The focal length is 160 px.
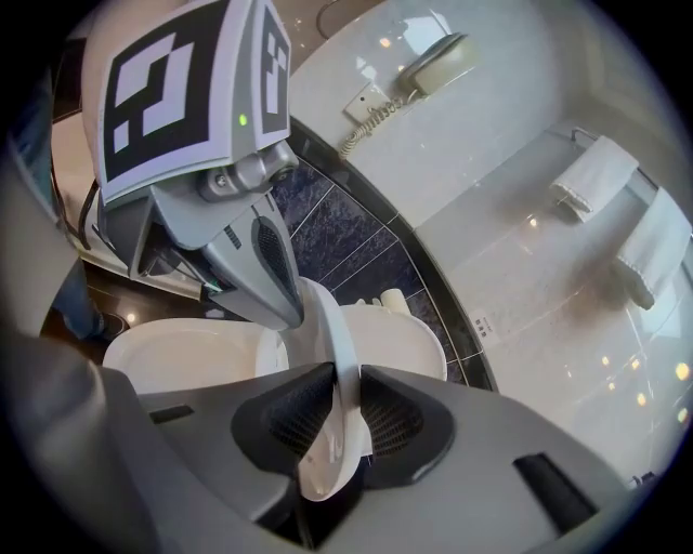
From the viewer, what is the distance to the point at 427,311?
47.0 centimetres

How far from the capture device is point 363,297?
2.225 ft

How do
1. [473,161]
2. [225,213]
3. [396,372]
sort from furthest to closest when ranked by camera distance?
1. [473,161]
2. [396,372]
3. [225,213]

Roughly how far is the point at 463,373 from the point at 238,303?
50.2cm

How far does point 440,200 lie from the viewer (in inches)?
19.05

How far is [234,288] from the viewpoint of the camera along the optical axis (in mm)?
78

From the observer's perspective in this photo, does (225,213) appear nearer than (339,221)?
Yes

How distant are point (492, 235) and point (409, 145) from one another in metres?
0.339

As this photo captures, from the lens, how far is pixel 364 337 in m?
0.354

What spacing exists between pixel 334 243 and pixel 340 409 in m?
0.529

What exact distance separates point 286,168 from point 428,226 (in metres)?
0.577

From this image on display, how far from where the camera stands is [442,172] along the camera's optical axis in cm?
39.9

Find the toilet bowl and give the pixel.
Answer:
[162,357]

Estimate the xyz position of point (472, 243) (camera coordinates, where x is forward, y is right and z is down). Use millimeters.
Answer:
(413, 374, -118)

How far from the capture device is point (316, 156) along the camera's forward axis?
322mm

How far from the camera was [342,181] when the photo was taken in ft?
1.273

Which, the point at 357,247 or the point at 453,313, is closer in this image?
the point at 453,313

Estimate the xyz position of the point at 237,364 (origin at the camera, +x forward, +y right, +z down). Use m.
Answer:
(0.392, -0.318, 0.234)
